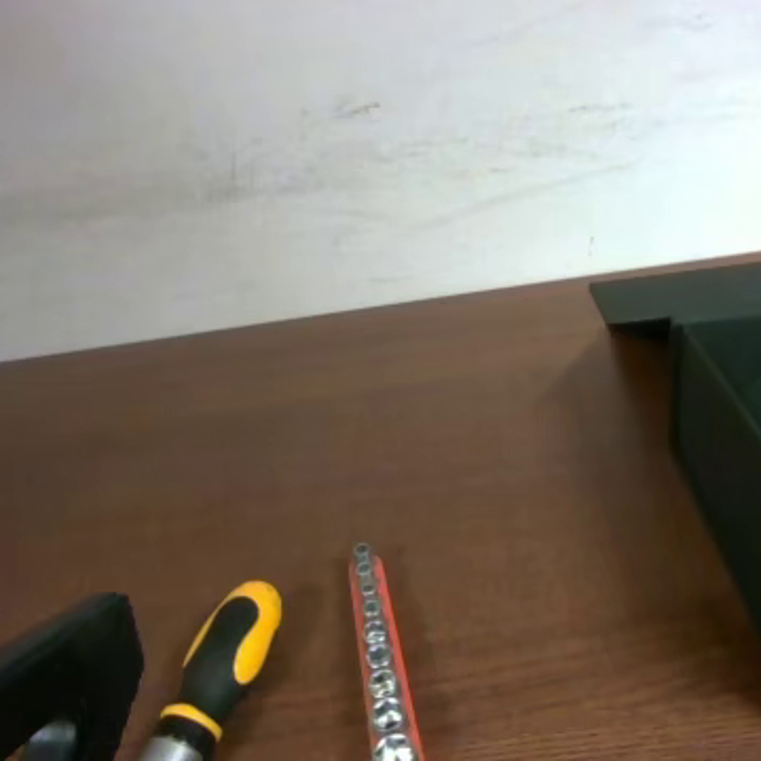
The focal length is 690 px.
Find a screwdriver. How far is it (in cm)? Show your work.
Position in the image: (227, 654)
Edges: (185, 661), (246, 692)
Size in pixels = sqrt((246 - 185)^2 + (692 - 661)^2) = 68 px
Physical size: about 2.6 cm
Distance from the camera = focal length * physical size / size in pixels = 690 * 2.6 / 68 = 26.4 cm
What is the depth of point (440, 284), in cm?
62.3
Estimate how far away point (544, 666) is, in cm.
27.6
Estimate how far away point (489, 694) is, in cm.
26.9
